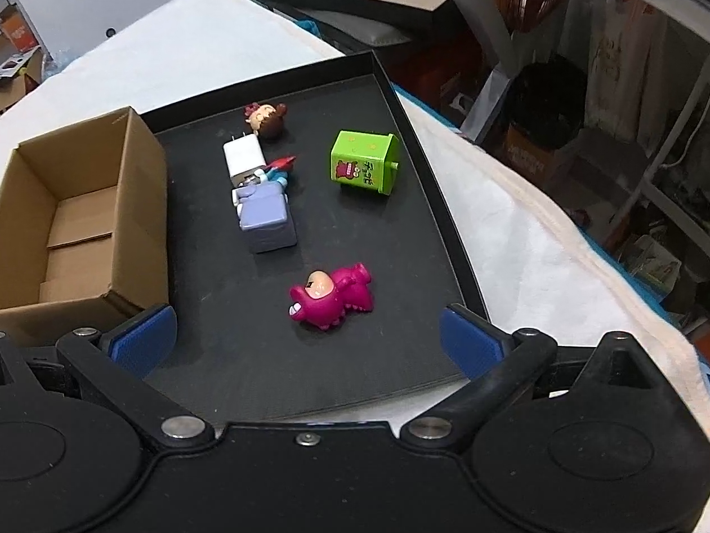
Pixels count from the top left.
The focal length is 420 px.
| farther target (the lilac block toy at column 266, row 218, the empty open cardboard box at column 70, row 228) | empty open cardboard box |
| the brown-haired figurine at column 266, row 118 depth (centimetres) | 42.4 |
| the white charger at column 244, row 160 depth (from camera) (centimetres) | 40.7 |
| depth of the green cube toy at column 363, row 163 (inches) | 13.9 |
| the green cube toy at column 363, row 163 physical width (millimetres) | 61 |
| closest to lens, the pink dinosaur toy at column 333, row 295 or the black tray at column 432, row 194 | pink dinosaur toy |
